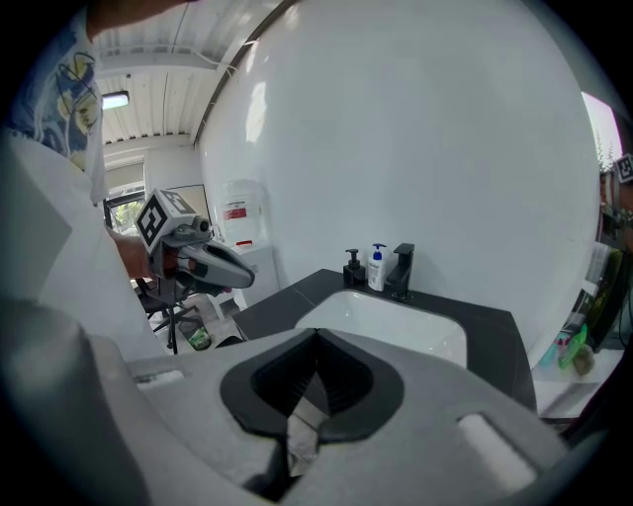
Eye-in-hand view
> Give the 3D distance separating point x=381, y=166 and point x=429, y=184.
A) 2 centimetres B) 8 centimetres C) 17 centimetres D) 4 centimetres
C
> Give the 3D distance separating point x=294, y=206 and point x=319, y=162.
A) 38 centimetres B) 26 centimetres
B
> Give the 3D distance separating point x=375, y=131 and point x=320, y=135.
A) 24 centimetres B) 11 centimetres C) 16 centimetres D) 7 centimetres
A
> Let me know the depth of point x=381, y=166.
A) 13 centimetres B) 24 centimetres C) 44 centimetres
C
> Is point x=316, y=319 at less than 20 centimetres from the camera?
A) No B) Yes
A
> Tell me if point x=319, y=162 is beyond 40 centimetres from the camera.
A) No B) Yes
B
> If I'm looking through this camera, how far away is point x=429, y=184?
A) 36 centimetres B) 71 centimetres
A
